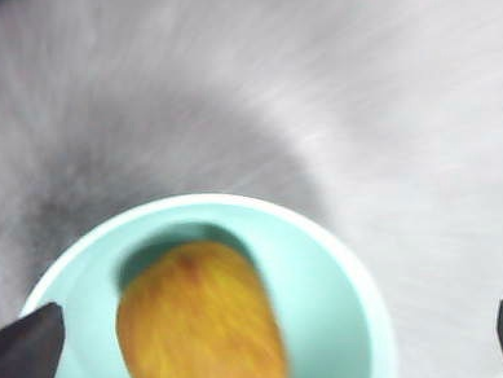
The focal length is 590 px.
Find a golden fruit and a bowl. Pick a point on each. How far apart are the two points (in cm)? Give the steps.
Golden fruit: pixel (203, 343), depth ~ 20.5 cm
Bowl: pixel (371, 316), depth ~ 21.3 cm
Difference in the image plane ~ 6.0 cm
Depth difference = 21.3 - 20.5 = 0.8 cm
Distance = sqrt(difference in the image plane**2 + depth difference**2) = sqrt(6.0**2 + 0.8**2) = 6.1 cm
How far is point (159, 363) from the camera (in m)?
0.204
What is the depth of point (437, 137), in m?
0.267
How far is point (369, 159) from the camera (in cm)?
26.1
